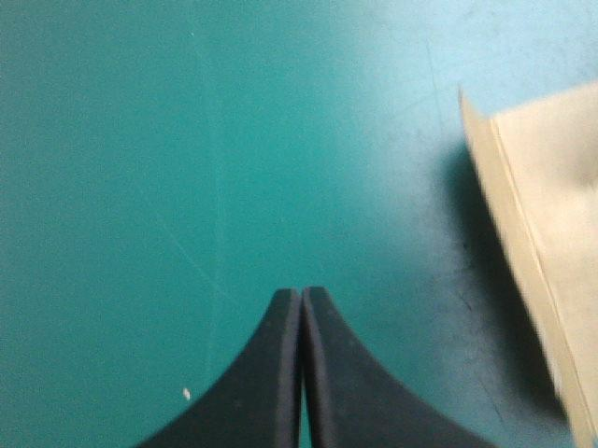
The surface at x=109, y=399 lies at roughly 0.33 m from the camera.
Between the surface at x=425, y=74 and the surface at x=253, y=371, the one closer to the camera is the surface at x=253, y=371.
The estimated depth of the surface at x=423, y=122 from the camera is 0.29 m.
